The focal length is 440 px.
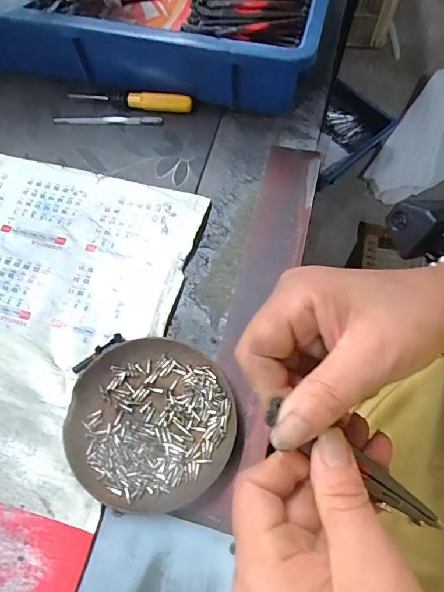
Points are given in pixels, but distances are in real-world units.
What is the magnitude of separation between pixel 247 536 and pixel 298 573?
0.022m

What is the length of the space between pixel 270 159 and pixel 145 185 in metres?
0.119

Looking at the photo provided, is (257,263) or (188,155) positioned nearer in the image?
(257,263)

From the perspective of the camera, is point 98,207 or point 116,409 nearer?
point 116,409

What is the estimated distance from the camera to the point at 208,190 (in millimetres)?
401

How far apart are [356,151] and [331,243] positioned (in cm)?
27.9

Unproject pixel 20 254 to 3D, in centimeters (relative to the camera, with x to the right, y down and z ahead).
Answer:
(-17.5, -3.6, 38.3)

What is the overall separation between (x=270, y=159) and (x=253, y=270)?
0.118 meters

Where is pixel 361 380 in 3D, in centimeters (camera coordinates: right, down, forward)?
(5.8, 3.5, 18.5)

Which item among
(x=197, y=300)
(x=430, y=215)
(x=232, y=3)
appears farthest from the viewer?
(x=232, y=3)

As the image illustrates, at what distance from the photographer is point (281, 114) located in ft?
1.418

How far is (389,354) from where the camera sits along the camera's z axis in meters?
0.187

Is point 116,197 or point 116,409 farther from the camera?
point 116,197

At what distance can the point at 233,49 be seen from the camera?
14.42 inches

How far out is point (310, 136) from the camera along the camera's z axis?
0.426m

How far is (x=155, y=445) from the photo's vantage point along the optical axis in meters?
0.307

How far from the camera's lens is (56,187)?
41.1 cm

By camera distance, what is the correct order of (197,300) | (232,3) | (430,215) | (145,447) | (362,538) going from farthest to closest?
(232,3), (197,300), (145,447), (430,215), (362,538)

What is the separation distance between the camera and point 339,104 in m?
1.281

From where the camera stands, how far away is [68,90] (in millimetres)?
457

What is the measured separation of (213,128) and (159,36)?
93mm

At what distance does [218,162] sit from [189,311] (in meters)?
0.152

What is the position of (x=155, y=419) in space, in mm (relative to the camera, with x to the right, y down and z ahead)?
(-48, 88, 315)
